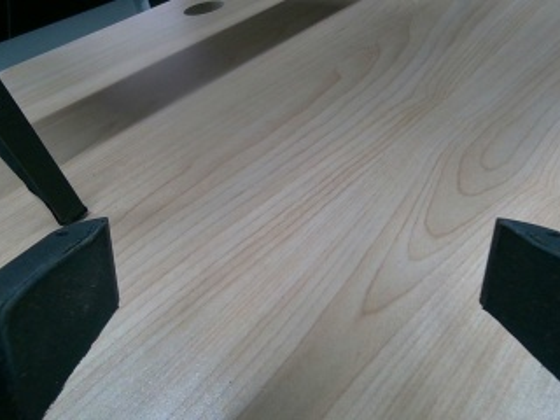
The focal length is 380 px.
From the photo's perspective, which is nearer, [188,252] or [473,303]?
[473,303]

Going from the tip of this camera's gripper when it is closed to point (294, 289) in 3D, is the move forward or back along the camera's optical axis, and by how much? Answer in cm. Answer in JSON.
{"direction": "forward", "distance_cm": 8.2}

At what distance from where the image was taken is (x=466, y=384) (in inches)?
6.04

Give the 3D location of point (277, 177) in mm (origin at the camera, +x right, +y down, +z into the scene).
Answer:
(-2, -23, 268)

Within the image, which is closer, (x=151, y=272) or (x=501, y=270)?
(x=501, y=270)

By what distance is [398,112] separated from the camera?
312 mm

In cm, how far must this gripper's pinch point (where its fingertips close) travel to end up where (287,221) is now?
12.0

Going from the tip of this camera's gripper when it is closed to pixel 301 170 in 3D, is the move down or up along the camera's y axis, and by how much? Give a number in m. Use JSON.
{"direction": "up", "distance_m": 0.035}

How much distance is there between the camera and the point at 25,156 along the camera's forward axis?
0.211 meters

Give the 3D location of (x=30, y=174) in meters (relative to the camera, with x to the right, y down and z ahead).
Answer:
(-0.149, -0.021, 0.217)

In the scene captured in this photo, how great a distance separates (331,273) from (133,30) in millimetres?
604

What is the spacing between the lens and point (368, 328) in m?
0.176

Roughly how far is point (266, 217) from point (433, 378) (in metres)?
0.125

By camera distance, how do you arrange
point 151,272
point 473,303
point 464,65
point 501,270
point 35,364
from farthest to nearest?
point 464,65, point 151,272, point 473,303, point 501,270, point 35,364

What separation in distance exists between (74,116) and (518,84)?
1.394 ft

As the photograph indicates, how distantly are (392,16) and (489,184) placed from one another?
34.0cm

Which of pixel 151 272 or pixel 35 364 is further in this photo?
pixel 151 272

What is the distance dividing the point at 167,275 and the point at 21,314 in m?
0.157

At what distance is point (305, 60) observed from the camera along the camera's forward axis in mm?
422

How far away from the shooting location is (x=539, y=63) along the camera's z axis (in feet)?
1.128

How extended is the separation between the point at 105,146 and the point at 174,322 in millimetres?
214

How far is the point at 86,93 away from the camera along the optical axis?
44.2 centimetres

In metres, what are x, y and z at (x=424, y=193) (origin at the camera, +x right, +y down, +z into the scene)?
(0.088, -0.010, 0.237)

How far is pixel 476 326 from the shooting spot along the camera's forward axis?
171mm

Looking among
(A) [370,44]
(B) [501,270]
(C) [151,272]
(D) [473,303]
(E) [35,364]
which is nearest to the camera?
(E) [35,364]

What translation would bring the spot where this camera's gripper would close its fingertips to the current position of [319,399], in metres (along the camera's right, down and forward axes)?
(0.013, 0.070, 0.041)

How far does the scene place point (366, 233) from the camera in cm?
21.9
